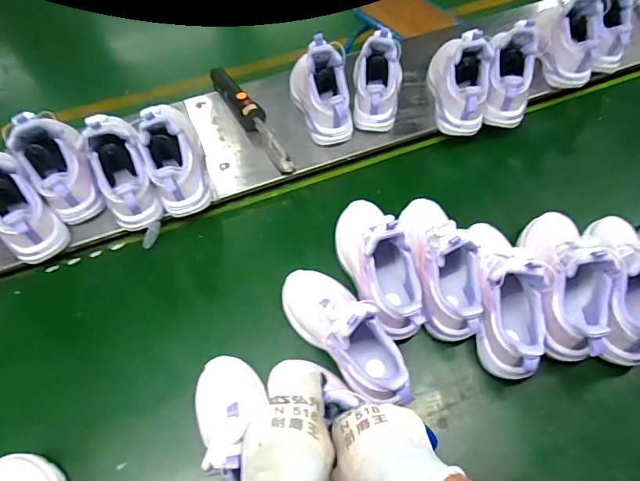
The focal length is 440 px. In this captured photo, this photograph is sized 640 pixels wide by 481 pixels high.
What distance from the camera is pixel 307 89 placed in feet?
2.377

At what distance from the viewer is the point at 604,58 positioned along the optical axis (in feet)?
2.612

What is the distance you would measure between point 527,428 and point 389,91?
1.728 ft

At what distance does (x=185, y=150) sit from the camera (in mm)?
638

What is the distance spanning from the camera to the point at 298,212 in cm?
71.7

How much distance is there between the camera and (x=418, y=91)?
2.732ft

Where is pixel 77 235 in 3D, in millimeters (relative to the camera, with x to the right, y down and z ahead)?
(-366, -8, 666)

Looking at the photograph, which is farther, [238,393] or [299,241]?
[299,241]

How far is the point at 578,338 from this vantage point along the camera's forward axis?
20.66 inches

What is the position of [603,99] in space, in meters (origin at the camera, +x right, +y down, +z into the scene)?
(0.546, -0.270, 0.851)

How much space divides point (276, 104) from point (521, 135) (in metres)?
0.438

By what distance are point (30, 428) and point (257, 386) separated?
278 mm

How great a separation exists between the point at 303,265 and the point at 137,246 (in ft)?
0.854

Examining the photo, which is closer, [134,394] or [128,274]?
[134,394]

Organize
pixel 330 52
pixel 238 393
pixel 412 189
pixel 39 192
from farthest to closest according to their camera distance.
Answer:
pixel 412 189
pixel 330 52
pixel 39 192
pixel 238 393

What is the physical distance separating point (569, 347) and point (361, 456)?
32.3cm

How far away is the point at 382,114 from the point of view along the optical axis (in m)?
0.731

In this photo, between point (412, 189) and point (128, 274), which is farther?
point (412, 189)

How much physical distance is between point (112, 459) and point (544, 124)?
86.8 cm

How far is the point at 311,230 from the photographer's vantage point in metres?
0.699

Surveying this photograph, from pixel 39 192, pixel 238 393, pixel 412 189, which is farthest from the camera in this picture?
pixel 412 189

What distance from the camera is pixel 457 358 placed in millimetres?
596

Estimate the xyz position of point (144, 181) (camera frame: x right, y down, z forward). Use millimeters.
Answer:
(-247, -83, 621)
